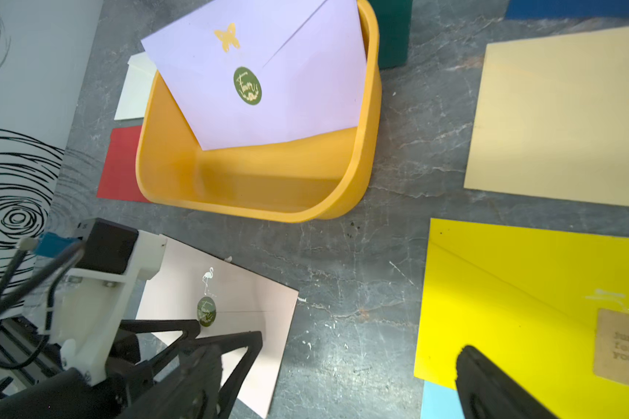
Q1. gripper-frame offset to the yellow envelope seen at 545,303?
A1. 5.2in to the right, 1.1in down and 2.3in forward

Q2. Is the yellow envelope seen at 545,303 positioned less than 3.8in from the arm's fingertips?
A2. No

